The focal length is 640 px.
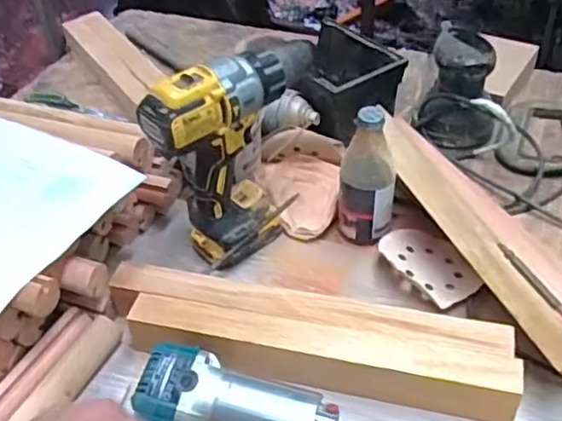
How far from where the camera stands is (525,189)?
83.6cm

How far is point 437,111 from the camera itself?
0.87 metres

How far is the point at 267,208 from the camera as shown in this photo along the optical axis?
0.74 m

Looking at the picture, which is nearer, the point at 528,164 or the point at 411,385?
the point at 411,385

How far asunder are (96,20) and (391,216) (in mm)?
735

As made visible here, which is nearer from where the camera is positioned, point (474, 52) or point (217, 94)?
point (217, 94)

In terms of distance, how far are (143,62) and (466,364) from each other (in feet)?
2.47

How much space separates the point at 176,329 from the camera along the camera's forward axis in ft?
2.05

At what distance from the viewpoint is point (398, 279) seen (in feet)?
2.37

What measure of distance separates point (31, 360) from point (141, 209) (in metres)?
0.23

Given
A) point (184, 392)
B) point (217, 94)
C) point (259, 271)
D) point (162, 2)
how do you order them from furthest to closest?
point (162, 2), point (259, 271), point (217, 94), point (184, 392)

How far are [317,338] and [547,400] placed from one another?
0.729 feet

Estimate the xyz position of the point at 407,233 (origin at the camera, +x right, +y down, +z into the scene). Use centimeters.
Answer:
(14.9, 2.7, 76.4)

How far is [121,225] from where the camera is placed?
729 millimetres

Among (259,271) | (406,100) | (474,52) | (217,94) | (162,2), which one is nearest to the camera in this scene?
(217,94)

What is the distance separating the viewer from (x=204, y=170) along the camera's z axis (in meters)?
0.68

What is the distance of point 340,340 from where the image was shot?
0.60 meters

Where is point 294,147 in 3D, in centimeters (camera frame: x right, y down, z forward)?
(1.8, -8.6, 87.7)

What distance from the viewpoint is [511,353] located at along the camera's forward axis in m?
0.58

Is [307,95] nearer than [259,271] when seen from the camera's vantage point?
No

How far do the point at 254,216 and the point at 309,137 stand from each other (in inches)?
7.17

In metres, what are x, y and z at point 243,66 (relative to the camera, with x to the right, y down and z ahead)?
(-0.037, -0.143, 0.633)

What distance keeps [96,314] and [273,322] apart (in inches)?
7.60
